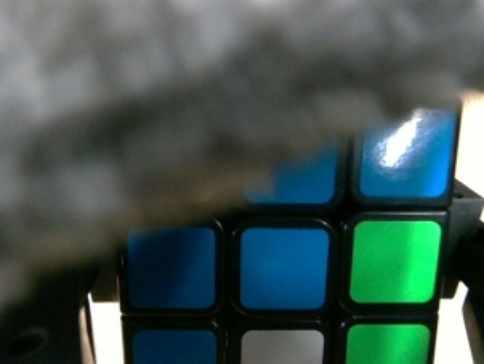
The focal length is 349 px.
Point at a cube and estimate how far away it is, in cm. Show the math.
Position in the image: (284, 260)
Edge pixels: (240, 269), (327, 269)
Apparent size = 327 − 240 = 87 px
True size ≈ 1.7 cm
Depth = focal length × true size / apparent size = 349 × 1.7 / 87 = 6.8 cm
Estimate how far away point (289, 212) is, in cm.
6.7
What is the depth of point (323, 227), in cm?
6.7
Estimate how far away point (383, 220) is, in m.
0.07
